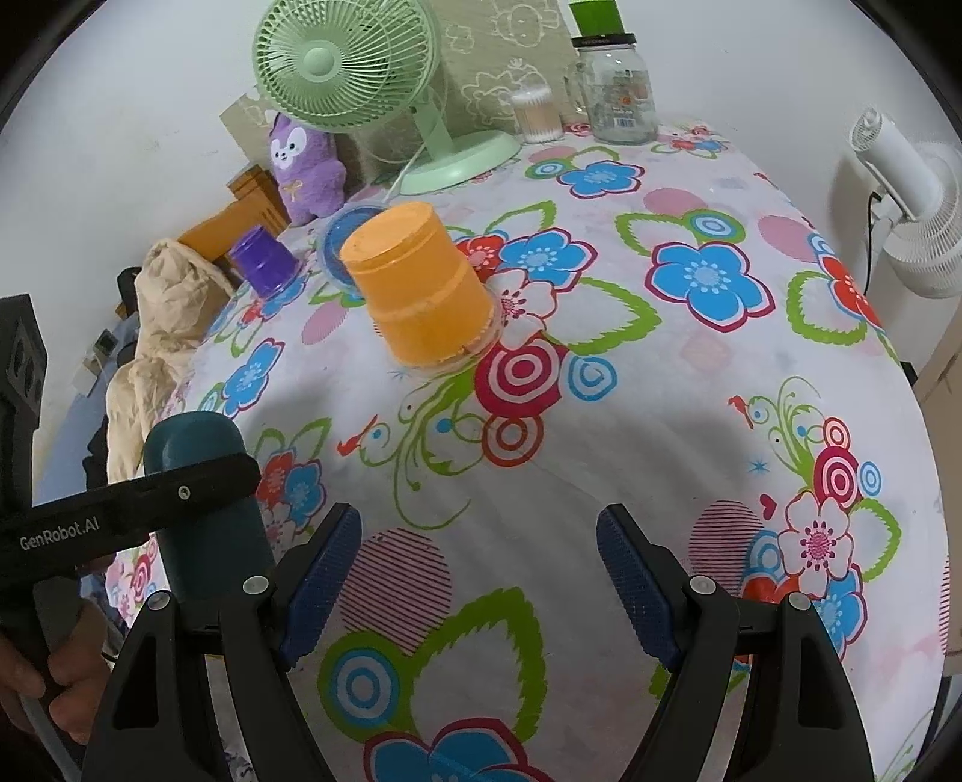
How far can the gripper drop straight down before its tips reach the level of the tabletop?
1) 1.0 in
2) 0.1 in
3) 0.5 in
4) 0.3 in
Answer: 1
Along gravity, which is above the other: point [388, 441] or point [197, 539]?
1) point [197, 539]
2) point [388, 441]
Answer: 1
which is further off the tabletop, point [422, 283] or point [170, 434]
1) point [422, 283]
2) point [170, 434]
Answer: 2
